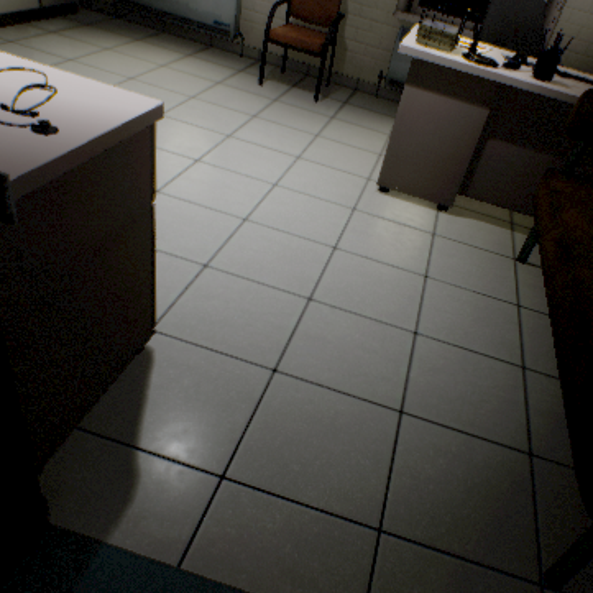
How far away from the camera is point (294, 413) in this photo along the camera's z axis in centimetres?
184

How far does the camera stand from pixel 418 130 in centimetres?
314

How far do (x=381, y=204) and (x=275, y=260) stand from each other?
3.42 ft

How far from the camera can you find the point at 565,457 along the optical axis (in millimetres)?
1865

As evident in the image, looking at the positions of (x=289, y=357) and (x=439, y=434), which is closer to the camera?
(x=439, y=434)

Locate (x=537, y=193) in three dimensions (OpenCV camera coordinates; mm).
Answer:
(1279, -541, 2715)

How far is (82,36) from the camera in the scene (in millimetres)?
4868

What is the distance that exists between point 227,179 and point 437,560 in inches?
94.3

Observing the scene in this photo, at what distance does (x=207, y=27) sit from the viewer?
5.23 m

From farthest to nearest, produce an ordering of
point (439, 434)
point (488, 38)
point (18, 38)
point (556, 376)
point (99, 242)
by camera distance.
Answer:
point (18, 38) > point (488, 38) > point (556, 376) > point (439, 434) > point (99, 242)

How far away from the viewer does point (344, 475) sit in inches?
65.3

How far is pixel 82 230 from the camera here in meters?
1.33

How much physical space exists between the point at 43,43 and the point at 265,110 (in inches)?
73.9

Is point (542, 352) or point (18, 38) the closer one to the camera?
point (542, 352)

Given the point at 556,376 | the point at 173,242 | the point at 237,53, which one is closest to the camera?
the point at 556,376

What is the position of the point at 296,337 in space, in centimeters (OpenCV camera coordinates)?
(1, 17, 216)

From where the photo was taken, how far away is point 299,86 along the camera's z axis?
4.97 metres

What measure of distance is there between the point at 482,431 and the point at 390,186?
1.90 m

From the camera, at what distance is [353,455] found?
5.67 feet

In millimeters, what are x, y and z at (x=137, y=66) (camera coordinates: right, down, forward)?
(-1276, -1853, 4517)

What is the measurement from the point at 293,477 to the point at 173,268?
1163 millimetres

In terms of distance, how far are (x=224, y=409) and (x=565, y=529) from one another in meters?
1.20

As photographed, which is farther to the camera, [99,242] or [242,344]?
[242,344]
